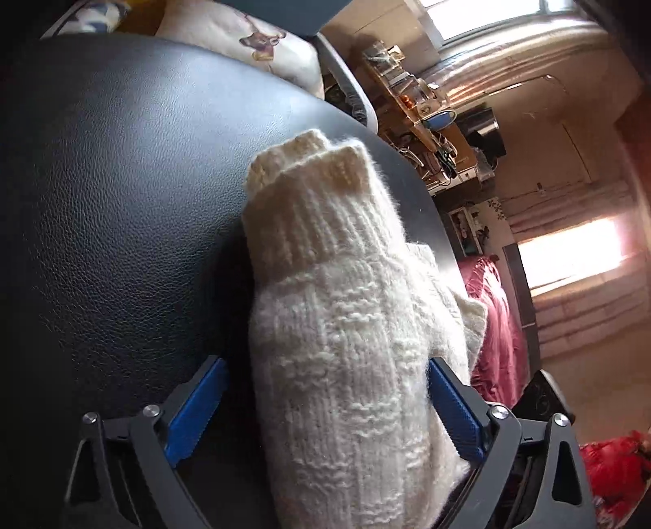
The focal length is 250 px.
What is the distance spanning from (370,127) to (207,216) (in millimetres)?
555

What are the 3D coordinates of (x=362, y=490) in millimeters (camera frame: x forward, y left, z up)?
(76, -15, -85)

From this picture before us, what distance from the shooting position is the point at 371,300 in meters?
0.099

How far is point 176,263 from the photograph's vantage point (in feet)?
0.389

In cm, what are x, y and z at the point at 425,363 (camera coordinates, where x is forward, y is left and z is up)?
(10.2, -4.5, -3.5)

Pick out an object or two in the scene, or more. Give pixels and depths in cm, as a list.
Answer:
- ribbed sleeve [317, 228]: 10.7 cm

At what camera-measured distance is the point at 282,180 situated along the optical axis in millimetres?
110

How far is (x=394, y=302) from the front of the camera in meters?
0.101

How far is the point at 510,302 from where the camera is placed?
222.8 cm

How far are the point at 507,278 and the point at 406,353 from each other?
2915mm

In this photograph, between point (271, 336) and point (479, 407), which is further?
point (271, 336)

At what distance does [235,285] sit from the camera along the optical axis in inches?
5.65

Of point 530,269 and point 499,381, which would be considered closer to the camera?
point 499,381

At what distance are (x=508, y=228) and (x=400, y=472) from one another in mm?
2958

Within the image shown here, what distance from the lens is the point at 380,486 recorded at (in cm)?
7.8

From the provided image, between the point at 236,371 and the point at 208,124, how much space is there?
182 millimetres

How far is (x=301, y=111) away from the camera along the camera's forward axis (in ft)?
0.852

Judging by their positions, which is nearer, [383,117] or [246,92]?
[246,92]
